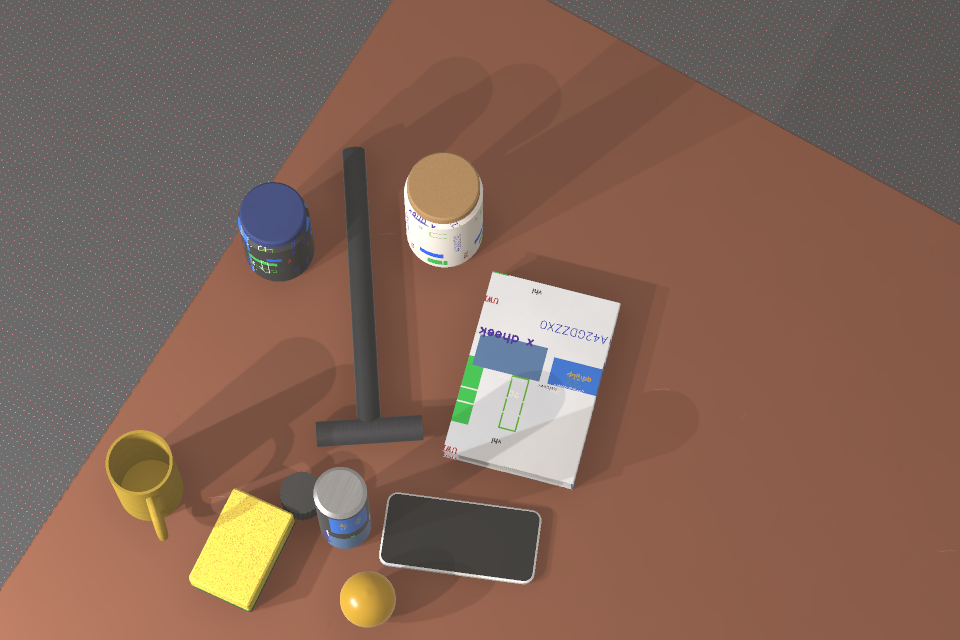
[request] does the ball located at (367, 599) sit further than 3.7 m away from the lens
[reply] no
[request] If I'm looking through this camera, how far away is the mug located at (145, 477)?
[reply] Looks like 2.79 m.
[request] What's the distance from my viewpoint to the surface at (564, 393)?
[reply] Around 2.80 m.
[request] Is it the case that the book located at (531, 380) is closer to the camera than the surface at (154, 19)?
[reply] yes
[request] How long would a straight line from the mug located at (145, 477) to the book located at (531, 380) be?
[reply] Around 0.41 m, point to point.
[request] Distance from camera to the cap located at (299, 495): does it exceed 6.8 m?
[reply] no
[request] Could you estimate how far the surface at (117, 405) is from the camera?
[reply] Roughly 3.71 m.
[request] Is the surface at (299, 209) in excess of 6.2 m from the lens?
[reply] no
